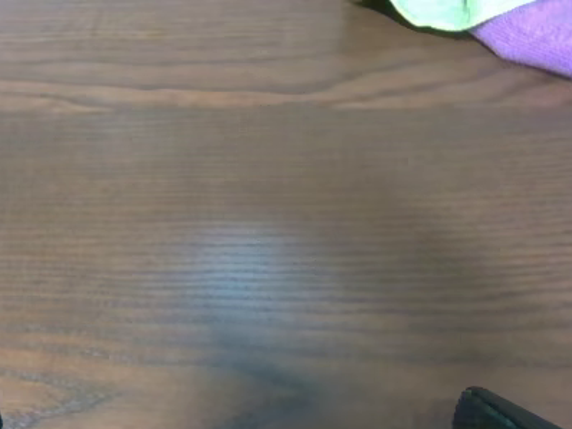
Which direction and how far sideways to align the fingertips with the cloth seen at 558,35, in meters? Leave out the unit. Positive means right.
+0.207
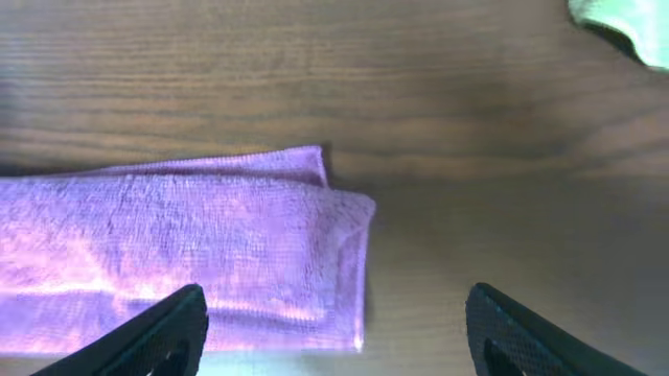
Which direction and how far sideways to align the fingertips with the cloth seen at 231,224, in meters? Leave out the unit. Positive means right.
-0.062
